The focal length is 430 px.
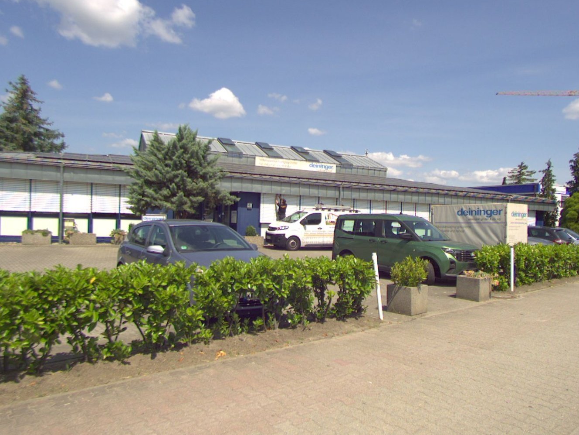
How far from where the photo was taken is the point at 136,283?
166 inches

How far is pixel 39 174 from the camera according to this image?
17691mm

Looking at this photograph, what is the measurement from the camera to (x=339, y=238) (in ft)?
42.6

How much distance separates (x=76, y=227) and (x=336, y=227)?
39.0ft

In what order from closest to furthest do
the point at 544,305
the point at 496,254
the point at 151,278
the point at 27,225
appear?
the point at 151,278, the point at 544,305, the point at 496,254, the point at 27,225

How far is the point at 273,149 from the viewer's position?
106ft

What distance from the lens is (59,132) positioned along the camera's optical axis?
38491mm

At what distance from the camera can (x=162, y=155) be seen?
15.1 m

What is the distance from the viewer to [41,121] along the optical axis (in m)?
38.4

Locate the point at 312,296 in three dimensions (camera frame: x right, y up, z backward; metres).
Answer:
(0.45, -1.50, -8.55)

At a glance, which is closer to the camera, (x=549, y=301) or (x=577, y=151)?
(x=549, y=301)

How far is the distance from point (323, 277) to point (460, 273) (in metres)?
5.75

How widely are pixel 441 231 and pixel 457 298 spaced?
3.27 m

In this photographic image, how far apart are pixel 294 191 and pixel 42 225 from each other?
455 inches

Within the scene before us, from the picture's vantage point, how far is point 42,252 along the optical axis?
48.1 feet

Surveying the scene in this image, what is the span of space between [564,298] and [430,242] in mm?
3086

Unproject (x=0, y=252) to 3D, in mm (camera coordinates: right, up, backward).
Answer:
(-9580, -1115, -14443)

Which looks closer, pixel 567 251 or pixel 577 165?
pixel 567 251

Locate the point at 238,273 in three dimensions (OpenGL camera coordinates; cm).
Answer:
(-59, -63, -503)

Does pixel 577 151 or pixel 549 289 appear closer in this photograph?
pixel 549 289

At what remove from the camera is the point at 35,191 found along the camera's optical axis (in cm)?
1795

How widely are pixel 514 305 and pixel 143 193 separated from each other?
12121 millimetres

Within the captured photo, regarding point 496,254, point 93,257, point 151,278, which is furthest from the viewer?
point 93,257
